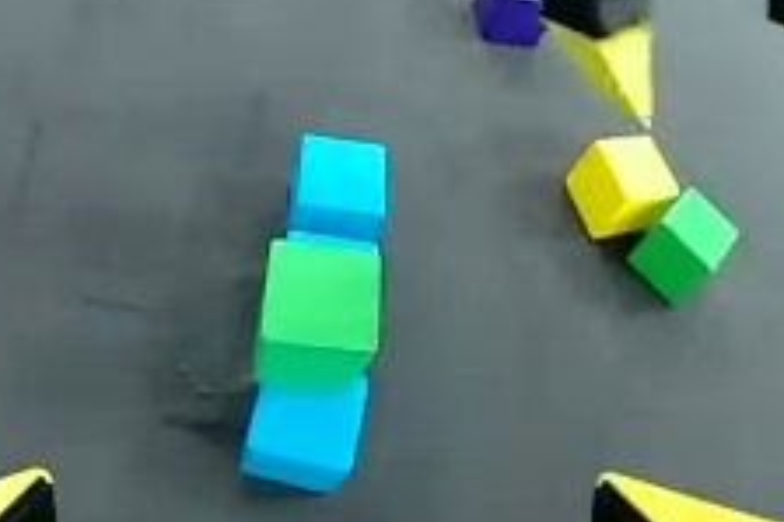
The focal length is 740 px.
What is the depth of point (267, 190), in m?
0.279
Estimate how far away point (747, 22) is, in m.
0.414
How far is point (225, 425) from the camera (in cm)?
22.7
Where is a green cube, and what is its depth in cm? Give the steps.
Pixel: (323, 289)
Opposite edges: (264, 310), (379, 321)
Apparent span = √((379 - 264)² + (321 - 310)²) = 116 px
True span ≈ 3.0 cm
Depth = focal length · true span / apparent span = 740 · 3.0 / 116 = 19.1 cm
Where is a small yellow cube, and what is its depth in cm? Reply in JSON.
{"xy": [624, 183], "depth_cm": 27.3}
